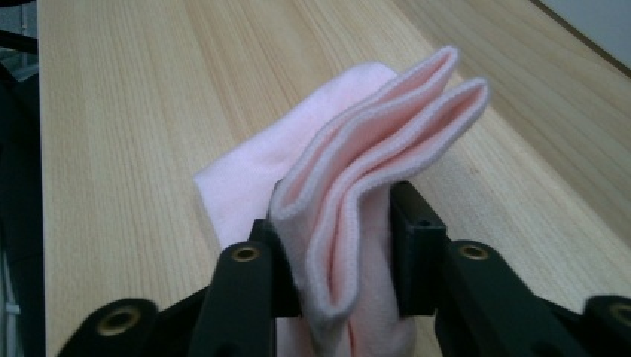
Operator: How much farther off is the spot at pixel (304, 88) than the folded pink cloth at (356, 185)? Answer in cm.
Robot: 6.5 centimeters.
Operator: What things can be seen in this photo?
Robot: A pink cloth, black gripper jaws and a wooden surface
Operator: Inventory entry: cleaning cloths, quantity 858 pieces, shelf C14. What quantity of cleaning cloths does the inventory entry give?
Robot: 858 pieces
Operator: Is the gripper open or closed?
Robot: Closed around the item
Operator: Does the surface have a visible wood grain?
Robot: Yes, the surface has a light wood grain.
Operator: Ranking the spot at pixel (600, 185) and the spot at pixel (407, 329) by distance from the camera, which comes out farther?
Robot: The spot at pixel (600, 185).
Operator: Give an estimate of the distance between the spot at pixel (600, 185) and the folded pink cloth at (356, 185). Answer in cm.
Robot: 9.4 centimeters.
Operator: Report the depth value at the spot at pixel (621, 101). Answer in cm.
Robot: 12.3 centimeters.
